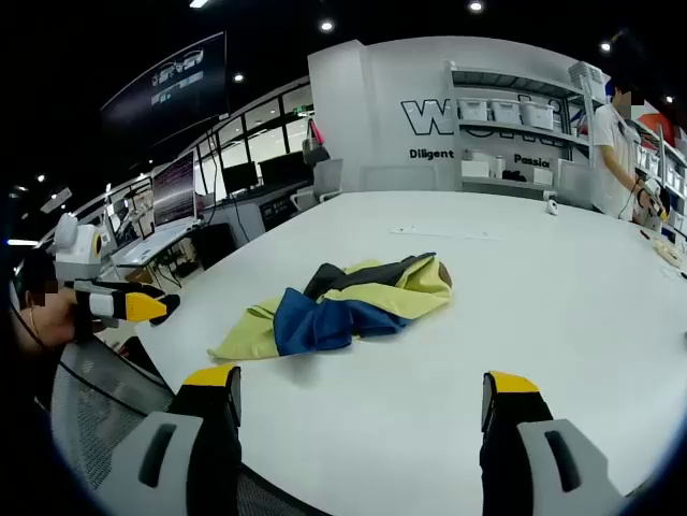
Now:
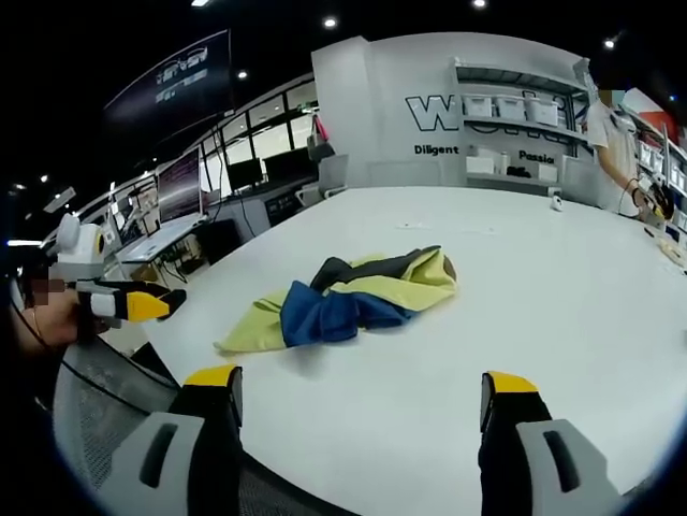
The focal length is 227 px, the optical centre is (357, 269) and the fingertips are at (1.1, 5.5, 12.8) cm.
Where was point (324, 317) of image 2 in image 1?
[318, 326]
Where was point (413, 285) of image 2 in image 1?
[408, 292]
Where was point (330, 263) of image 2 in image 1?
[323, 270]
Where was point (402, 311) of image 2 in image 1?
[396, 319]
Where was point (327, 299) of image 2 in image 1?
[321, 306]
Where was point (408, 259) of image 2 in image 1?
[402, 266]
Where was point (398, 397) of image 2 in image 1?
[393, 405]
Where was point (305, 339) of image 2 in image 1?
[299, 346]
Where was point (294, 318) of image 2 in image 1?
[287, 326]
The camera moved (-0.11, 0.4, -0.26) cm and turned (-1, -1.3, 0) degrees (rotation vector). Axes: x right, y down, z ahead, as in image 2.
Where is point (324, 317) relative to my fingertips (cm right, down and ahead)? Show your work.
In image 1: (318, 326)
Lens distortion: small
Corrected for the turn = (318, 326) rotated by (1, 1.3, 0) degrees = (323, 322)
Disparity in y = 322 - 317 = 5 px, too small to triangulate
Depth ≈ 28.3 cm
Right of the camera ≈ -4.1 cm
Down from the camera ≈ 6.2 cm
Offset = (right, down, depth) - fingertips = (-4.1, 6.2, 28.3) - (1.1, 5.5, 12.8) = (-5.2, 0.7, 15.5) cm
Between the fingers? no
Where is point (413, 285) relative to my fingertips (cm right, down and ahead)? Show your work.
In image 1: (408, 292)
Lens distortion: small
Corrected for the turn = (408, 292) rotated by (1, 1.3, 0) degrees = (413, 288)
Disparity in y = 288 - 285 = 3 px, too small to triangulate
Depth ≈ 29.6 cm
Right of the camera ≈ 7.6 cm
Down from the camera ≈ 2.2 cm
Offset = (right, down, depth) - fingertips = (7.6, 2.2, 29.6) - (1.1, 5.5, 12.8) = (6.5, -3.3, 16.8) cm
Between the fingers? no
